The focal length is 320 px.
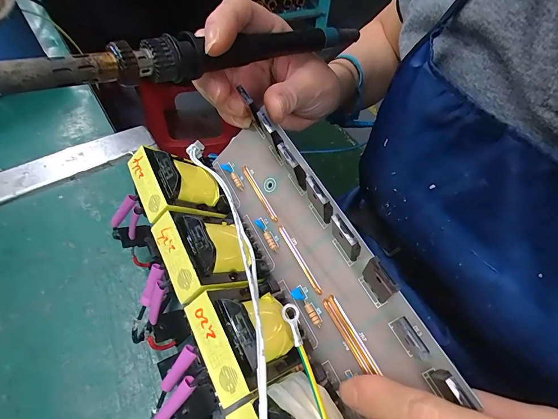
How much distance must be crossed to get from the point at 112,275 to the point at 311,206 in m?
0.163

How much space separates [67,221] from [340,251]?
22.4cm

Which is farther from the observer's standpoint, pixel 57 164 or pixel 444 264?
pixel 57 164

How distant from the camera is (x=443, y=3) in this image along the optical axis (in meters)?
0.195

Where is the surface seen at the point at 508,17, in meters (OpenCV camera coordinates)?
(0.111, -0.093, 0.153)

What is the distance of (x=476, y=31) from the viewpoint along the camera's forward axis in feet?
0.557

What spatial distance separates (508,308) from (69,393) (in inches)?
10.08

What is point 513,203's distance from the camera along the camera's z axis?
0.510ft

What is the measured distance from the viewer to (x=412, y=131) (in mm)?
193

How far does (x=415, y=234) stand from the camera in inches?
8.02

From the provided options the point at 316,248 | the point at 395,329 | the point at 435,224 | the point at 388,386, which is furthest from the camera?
the point at 435,224

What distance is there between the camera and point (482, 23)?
0.164 meters

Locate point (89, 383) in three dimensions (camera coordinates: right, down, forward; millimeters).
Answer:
(-117, 107, 196)

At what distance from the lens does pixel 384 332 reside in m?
0.143

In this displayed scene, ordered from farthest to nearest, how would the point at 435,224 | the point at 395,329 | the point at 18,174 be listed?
the point at 18,174 → the point at 435,224 → the point at 395,329

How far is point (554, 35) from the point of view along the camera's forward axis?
14.3 centimetres

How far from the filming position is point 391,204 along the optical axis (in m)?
0.215

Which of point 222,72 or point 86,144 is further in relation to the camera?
point 86,144

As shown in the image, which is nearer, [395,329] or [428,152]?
[395,329]

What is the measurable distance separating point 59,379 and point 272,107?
0.210m

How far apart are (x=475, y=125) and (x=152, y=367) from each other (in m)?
0.234

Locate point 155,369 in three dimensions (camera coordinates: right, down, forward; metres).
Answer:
(-0.079, 0.102, 0.203)

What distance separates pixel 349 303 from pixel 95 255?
196mm
